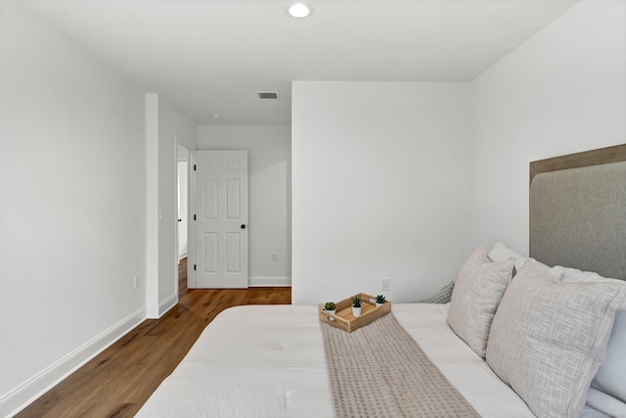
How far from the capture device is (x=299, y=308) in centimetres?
223

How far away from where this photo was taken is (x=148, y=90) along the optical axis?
3.51 metres

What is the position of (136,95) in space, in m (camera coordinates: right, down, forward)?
(-1.80, -1.15, 3.42)

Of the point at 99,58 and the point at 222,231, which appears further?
the point at 222,231

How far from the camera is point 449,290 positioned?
257 centimetres

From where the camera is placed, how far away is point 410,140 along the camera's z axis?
3.33 meters

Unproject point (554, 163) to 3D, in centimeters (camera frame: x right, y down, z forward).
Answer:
(153, -28, 213)

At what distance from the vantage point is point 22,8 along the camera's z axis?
78.5 inches

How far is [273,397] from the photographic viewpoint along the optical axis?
121 centimetres

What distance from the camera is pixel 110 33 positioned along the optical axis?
2.32 meters

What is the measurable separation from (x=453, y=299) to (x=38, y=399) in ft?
8.57

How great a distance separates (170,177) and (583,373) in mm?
4054

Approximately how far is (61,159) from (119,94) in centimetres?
104

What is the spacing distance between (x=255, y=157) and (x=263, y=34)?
9.37 feet

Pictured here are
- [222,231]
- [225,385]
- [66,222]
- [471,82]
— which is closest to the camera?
[225,385]

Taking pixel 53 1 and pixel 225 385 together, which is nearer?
pixel 225 385

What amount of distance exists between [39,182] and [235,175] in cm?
292

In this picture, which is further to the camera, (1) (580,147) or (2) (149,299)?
(2) (149,299)

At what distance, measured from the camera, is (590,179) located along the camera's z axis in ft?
5.70

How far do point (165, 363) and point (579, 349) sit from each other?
262 cm

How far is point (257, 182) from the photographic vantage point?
511 centimetres

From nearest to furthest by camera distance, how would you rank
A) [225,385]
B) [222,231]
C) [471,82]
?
[225,385]
[471,82]
[222,231]

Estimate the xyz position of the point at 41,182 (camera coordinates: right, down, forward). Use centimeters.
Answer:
(-175, -17, 217)
